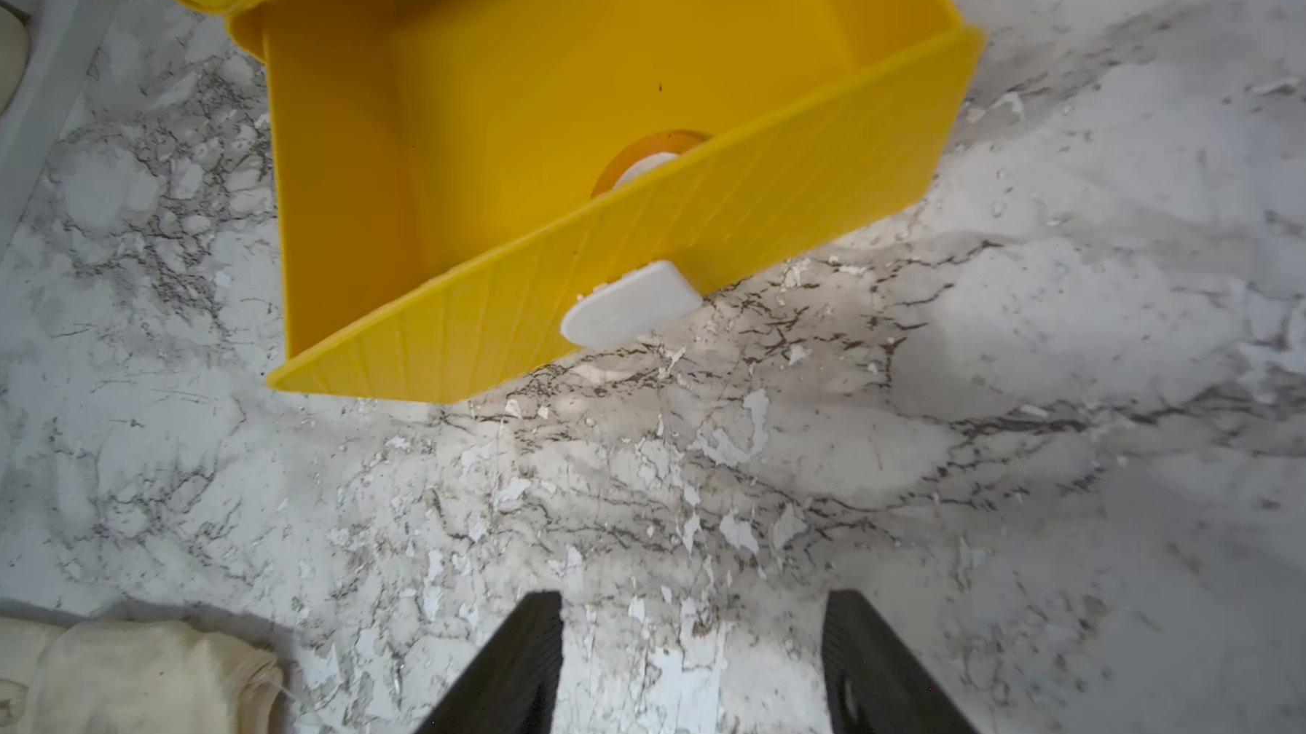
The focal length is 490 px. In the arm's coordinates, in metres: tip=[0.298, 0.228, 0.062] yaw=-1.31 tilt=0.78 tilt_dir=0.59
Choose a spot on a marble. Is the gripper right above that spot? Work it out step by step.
Marble: at (1026, 416)
Where the gripper would land: (736, 577)
Gap right in the picture ≈ 0.080 m
Gap up in the picture ≈ 0.042 m
Picture right, in the arm's axes = (cos(yaw), sin(yaw)) = (cos(-1.31), sin(-1.31)) = (0.258, -0.966)
Picture up, in the arm's axes = (-sin(yaw), cos(yaw)) = (0.966, 0.258)
Move = gap right × picture right + gap up × picture up = 0.080 × (0.258, -0.966) + 0.042 × (0.966, 0.258) = (0.061, -0.066) m
Target = tip + move = (0.298, 0.228) + (0.061, -0.066) = (0.359, 0.162) m
Distance to move = √(0.061² + (-0.066)²) = 0.090 m
Lined up (within 0.02 m)? 0.090 ≥ 0.02, so no
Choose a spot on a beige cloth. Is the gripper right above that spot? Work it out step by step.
Beige cloth: at (103, 702)
Where the gripper would land: (736, 577)
Gap right in the picture ≈ -0.264 m
Gap up in the picture ≈ -0.059 m
Picture right, in the arm's axes = (cos(yaw), sin(yaw)) = (cos(-1.31), sin(-1.31)) = (0.258, -0.966)
Picture up, in the arm's axes = (-sin(yaw), cos(yaw)) = (0.966, 0.258)
Move = gap right × picture right + gap up × picture up = -0.264 × (0.258, -0.966) + (-0.059) × (0.966, 0.258) = (-0.125, 0.240) m
Target = tip + move = (0.298, 0.228) + (-0.125, 0.240) = (0.173, 0.468) m
Distance to move = √((-0.125)² + 0.240²) = 0.271 m
Lined up (within 0.02 m)? 0.271 ≥ 0.02, so no
